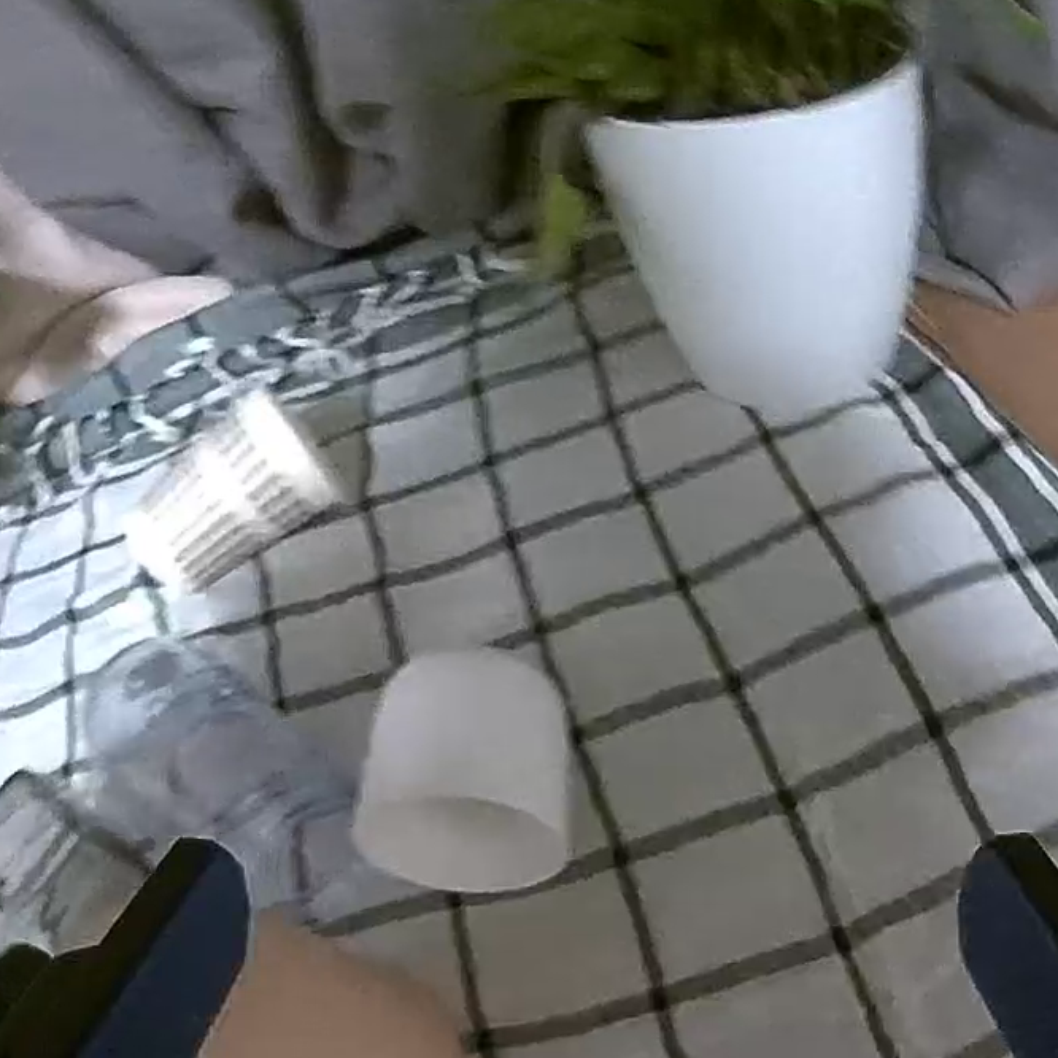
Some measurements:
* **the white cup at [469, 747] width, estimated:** 64 mm
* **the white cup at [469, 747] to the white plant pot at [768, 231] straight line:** 219 mm
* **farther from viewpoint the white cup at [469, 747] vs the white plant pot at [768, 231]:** The white plant pot
